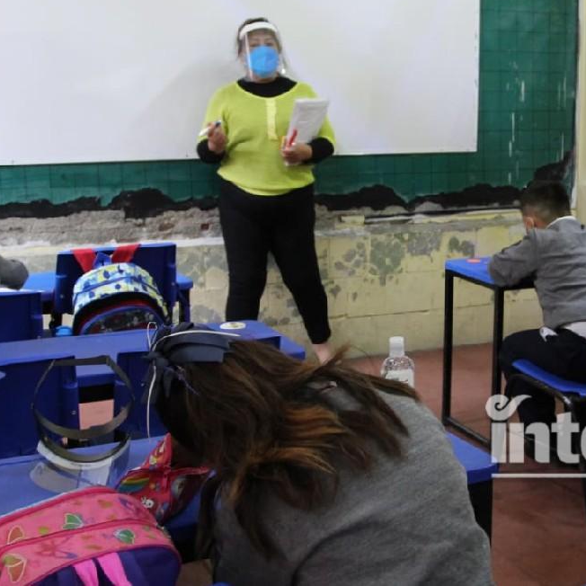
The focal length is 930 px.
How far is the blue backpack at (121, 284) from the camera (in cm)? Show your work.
Edge pixels: (72, 312), (170, 312)
Physical size: about 32.4 cm
Apparent size = 170 - 72 = 98 px
Depth = focal length * physical size / apparent size = 930 * 32.4 / 98 = 307.5 cm
